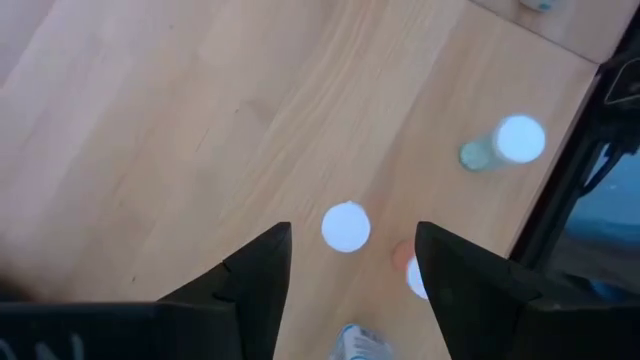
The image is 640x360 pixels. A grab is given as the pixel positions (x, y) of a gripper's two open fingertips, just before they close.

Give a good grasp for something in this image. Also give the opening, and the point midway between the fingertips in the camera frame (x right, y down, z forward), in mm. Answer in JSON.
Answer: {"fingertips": [[480, 113], [509, 184]], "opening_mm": 49, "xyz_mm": [111, -22, 207]}

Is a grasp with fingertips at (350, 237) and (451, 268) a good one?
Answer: No

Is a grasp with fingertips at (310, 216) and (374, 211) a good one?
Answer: Yes

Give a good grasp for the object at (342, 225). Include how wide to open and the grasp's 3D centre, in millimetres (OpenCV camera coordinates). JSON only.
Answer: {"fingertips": [[317, 252], [369, 197]], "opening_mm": 49, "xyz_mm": [13, 27, 207]}

